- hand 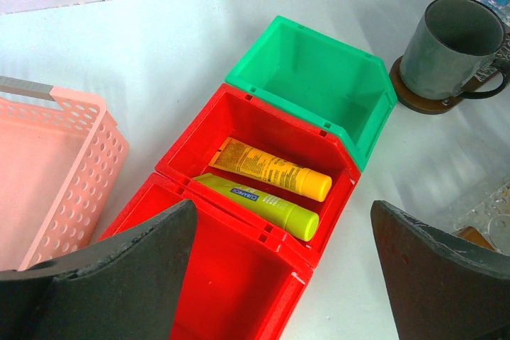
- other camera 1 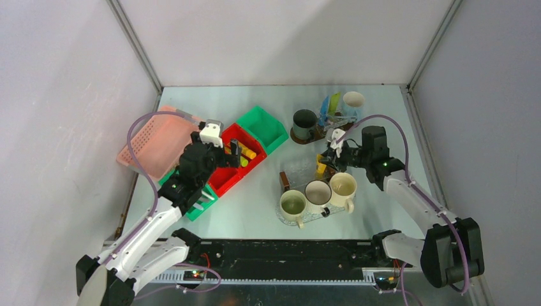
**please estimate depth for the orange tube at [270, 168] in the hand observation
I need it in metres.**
0.335 m from the camera.

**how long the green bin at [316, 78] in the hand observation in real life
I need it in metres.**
It comes to about 0.185 m.

